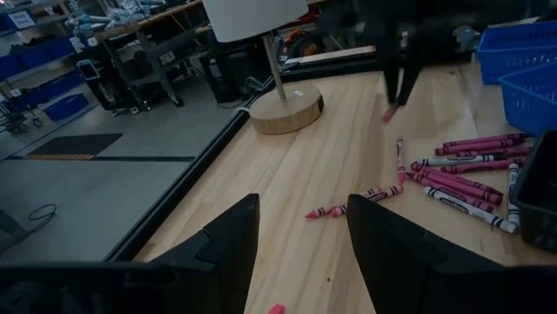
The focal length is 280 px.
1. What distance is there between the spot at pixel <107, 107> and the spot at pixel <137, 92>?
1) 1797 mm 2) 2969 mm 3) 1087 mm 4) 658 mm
4
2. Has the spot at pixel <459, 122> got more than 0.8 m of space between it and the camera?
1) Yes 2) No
2
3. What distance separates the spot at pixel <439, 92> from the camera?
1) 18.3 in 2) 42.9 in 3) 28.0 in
1
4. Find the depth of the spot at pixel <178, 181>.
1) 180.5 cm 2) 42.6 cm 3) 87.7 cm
2
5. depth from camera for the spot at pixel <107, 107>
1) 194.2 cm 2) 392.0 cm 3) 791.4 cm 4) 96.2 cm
2
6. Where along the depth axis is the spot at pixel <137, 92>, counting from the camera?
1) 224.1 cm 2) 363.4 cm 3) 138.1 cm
2
